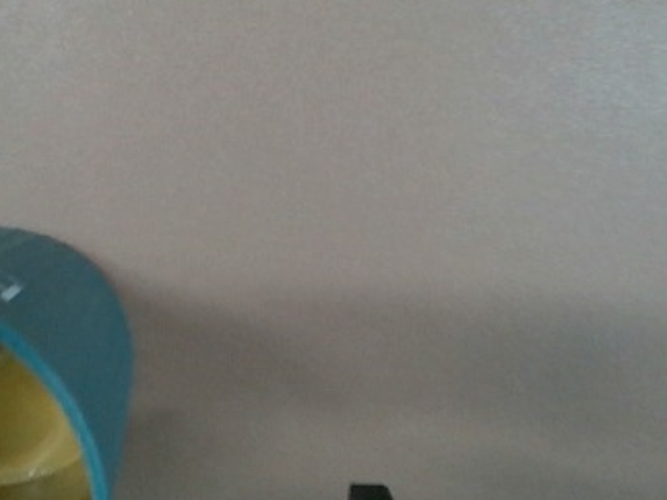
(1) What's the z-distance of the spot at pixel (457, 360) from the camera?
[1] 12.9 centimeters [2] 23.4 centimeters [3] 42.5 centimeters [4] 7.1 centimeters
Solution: [2] 23.4 centimeters
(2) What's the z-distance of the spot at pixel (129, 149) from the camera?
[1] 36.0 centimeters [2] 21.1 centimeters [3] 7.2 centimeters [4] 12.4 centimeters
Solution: [2] 21.1 centimeters
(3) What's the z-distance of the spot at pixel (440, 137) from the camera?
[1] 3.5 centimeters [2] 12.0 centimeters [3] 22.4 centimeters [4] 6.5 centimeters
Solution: [3] 22.4 centimeters
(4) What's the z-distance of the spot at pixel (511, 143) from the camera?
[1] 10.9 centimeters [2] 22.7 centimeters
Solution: [2] 22.7 centimeters
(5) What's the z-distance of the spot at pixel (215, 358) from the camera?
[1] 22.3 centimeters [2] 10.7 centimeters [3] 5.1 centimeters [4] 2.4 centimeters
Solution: [1] 22.3 centimeters
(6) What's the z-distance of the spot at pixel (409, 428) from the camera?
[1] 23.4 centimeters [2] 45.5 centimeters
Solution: [1] 23.4 centimeters
